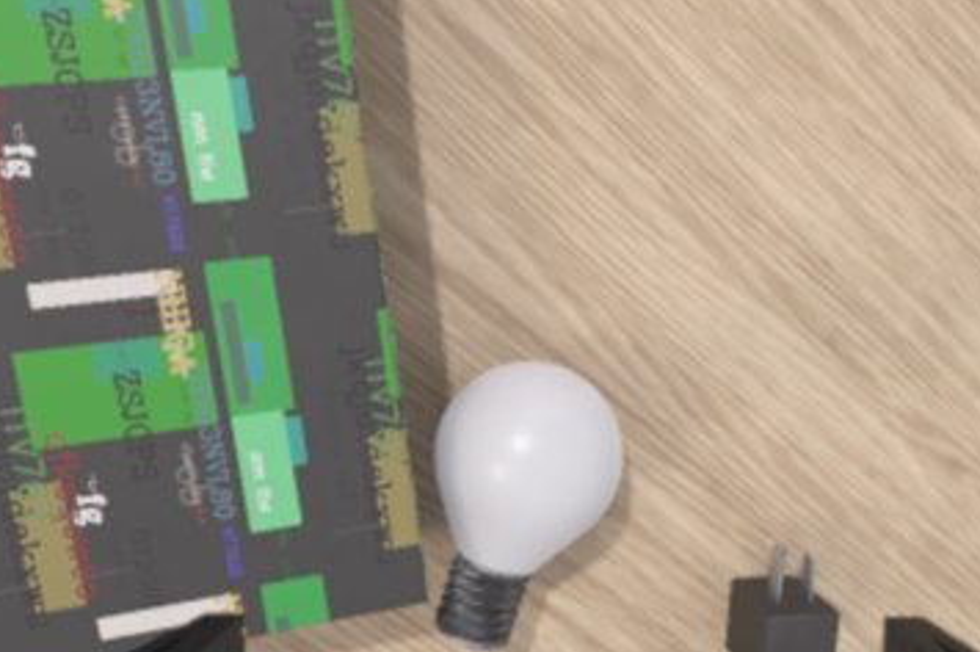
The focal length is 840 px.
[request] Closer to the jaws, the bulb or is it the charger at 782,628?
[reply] Looking at the bulb and the charger at 782,628, the one closer to the robot's fingers is the bulb.
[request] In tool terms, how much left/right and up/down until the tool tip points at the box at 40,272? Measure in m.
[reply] The in-plane displacement between the gripper axis and the box at 40,272 amounts to 0.128 m to the left and 0.061 m up.
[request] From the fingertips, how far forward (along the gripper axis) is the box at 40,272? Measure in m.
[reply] In the pointing direction, the distance still to close between the jaws and the box at 40,272 is 0.061 m.
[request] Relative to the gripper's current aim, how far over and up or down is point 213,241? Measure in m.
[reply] Aiming the tool tip at point 213,241 without moving forward requires 0.090 m to the left and 0.069 m up.
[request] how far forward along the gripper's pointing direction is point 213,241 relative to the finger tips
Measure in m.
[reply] Looking down the gripper's axis, the fingertips are behind point 213,241 by 0.071 m.
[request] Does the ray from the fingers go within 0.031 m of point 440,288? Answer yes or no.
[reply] No.
